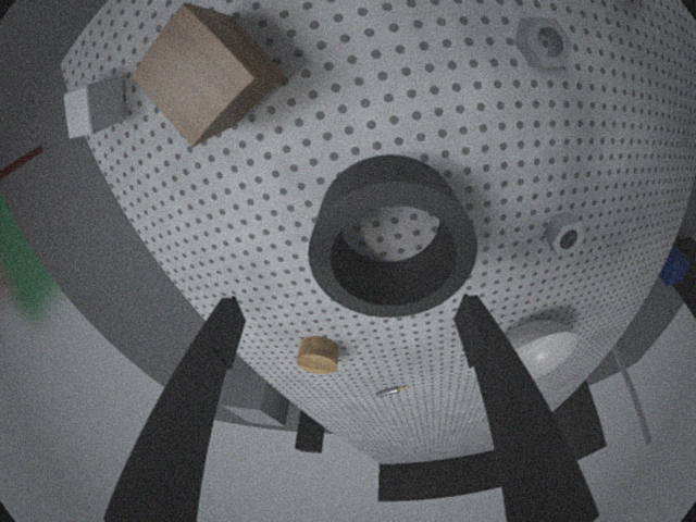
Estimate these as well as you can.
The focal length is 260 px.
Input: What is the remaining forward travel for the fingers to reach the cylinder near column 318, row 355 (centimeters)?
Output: About 7.2 cm.
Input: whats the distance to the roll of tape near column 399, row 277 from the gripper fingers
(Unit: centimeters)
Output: About 9.2 cm.
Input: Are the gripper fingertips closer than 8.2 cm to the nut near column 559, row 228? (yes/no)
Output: No.
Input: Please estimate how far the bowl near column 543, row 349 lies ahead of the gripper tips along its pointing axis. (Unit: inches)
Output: About 2.5 in.
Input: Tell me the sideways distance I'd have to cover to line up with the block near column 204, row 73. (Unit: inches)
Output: 2.6 in left.
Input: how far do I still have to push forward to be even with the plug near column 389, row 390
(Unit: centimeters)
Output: About 8.5 cm.
